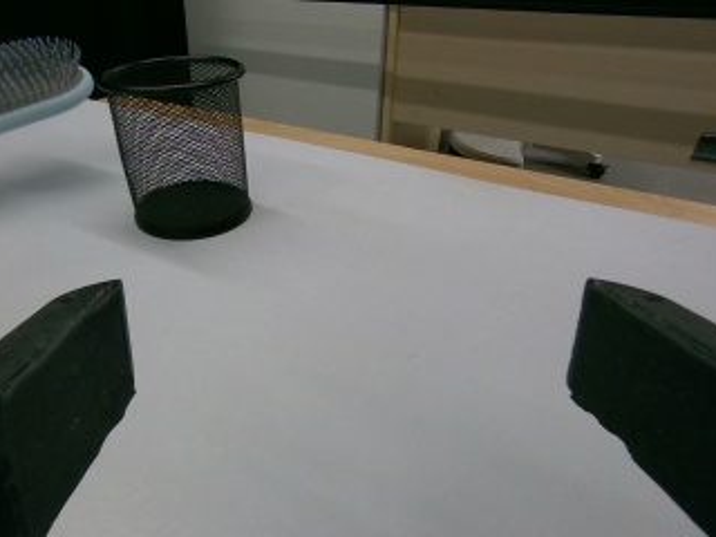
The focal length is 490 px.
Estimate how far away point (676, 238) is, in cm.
31.2
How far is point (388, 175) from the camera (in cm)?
40.6
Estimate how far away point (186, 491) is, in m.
0.171
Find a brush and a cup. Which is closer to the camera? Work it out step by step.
Brush: at (1, 86), depth ≈ 33.9 cm
Cup: at (182, 144), depth ≈ 28.7 cm
Depths: 28.7 < 33.9
Closer: cup
